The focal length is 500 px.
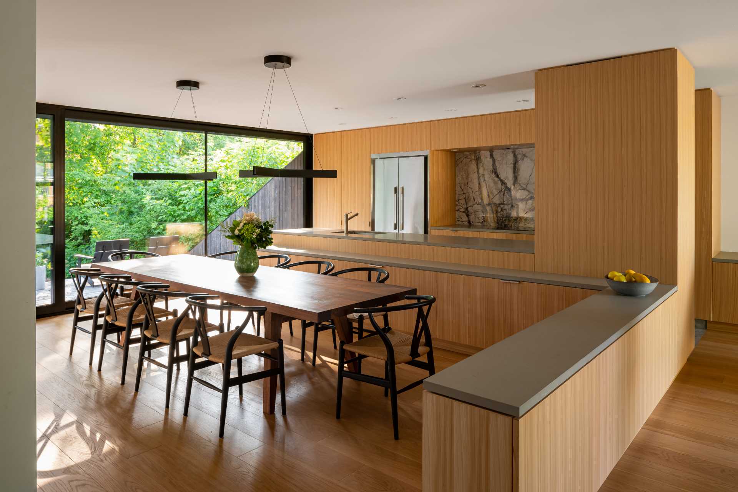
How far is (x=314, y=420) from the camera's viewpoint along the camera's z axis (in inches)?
125

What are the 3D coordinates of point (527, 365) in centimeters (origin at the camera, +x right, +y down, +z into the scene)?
(62, 47, 197)

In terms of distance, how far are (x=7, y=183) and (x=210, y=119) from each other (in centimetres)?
619

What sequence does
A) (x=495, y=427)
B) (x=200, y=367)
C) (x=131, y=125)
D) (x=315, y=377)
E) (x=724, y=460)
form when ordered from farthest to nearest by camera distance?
(x=131, y=125) → (x=315, y=377) → (x=200, y=367) → (x=724, y=460) → (x=495, y=427)

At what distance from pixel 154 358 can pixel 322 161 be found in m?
5.05

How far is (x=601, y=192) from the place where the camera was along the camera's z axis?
157 inches

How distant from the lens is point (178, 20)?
10.2 ft

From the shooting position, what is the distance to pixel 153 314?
359 centimetres

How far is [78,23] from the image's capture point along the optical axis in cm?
316

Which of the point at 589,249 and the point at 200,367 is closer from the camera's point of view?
the point at 200,367

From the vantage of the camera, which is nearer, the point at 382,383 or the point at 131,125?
the point at 382,383

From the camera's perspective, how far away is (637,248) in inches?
151

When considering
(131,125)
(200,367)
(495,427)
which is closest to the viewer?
(495,427)

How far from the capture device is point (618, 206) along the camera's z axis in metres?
3.91

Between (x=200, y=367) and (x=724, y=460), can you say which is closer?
(x=724, y=460)

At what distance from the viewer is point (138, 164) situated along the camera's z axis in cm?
664

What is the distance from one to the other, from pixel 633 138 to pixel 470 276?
5.44 feet

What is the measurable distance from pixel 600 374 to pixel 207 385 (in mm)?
2218

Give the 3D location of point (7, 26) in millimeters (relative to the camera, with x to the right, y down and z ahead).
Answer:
(-799, -486, 1116)

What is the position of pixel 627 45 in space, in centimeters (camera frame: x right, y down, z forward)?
(183, -142, 357)

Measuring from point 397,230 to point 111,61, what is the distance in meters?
4.51

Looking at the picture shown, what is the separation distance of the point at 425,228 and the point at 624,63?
3823 mm

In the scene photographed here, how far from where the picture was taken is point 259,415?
3.24 meters
